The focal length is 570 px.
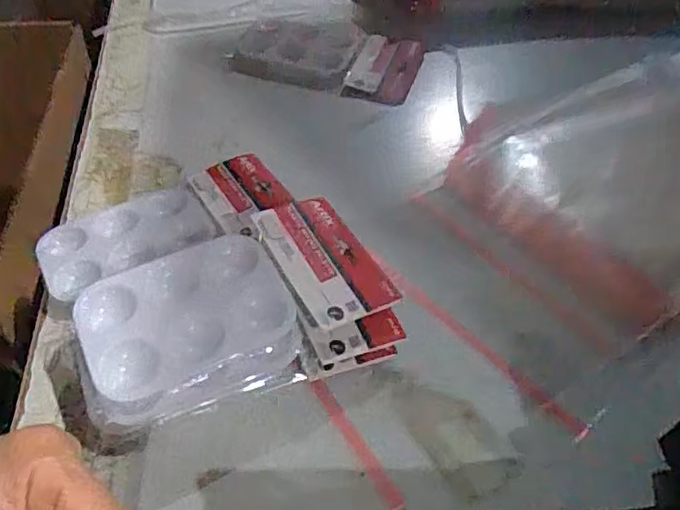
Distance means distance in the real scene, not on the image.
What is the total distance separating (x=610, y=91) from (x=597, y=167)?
0.12 m

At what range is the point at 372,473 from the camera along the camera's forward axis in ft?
1.11

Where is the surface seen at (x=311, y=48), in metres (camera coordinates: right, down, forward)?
(-0.030, -0.211, 0.585)

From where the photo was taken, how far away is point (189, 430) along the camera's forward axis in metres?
0.33

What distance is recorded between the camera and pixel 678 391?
37.0 centimetres

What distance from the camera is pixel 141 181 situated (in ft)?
1.58

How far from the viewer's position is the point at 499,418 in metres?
0.36

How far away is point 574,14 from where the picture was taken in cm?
63.4

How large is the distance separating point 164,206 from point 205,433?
198 millimetres

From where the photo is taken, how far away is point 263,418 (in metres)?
0.34

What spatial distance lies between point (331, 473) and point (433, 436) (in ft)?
0.22

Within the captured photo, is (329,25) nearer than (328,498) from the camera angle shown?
No

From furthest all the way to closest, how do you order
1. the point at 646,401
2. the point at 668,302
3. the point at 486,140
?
1. the point at 486,140
2. the point at 668,302
3. the point at 646,401

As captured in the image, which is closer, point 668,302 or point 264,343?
point 264,343

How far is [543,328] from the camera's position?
0.41 m

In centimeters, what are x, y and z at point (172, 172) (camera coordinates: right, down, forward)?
(-14.4, -7.1, 48.6)

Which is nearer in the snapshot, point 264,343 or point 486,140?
point 264,343

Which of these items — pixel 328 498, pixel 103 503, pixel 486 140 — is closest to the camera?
pixel 103 503

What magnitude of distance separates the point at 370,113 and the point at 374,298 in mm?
242

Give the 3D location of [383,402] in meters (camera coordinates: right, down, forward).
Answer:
(0.027, 0.093, 0.363)

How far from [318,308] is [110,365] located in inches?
5.03

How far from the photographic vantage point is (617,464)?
0.34 metres

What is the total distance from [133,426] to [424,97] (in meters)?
0.41
